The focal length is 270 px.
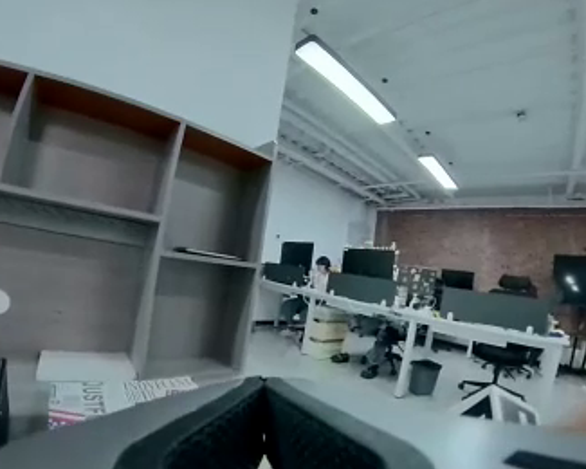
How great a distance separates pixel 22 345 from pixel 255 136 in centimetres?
82.8

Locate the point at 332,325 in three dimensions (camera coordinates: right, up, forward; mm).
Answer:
(504, -1126, 3281)

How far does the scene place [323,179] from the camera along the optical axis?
17.086 feet

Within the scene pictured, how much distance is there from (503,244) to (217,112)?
5.448 metres

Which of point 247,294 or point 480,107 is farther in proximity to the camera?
point 480,107

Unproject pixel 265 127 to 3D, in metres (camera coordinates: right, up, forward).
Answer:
(-0.083, 0.348, 0.843)

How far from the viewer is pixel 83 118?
1.561 ft

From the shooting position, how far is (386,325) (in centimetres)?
294.0

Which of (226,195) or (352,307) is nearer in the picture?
(226,195)

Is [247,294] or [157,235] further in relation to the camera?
[247,294]

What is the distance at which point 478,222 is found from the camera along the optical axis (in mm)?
4714

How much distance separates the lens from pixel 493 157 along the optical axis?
3590 millimetres

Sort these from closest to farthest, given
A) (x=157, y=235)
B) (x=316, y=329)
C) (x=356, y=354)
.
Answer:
(x=157, y=235)
(x=316, y=329)
(x=356, y=354)

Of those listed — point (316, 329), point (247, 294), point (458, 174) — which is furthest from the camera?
point (458, 174)

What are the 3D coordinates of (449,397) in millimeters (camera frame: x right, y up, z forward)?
(1627, -1631, 2359)

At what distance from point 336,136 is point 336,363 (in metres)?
2.975

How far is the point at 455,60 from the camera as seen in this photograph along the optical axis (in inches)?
81.38

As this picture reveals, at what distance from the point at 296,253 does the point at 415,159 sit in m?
2.257

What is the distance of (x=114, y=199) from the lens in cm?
53.8

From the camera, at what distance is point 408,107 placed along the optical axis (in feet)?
9.581

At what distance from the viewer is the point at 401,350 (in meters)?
3.525

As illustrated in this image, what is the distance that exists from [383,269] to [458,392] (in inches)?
63.36

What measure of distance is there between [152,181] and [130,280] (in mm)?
246
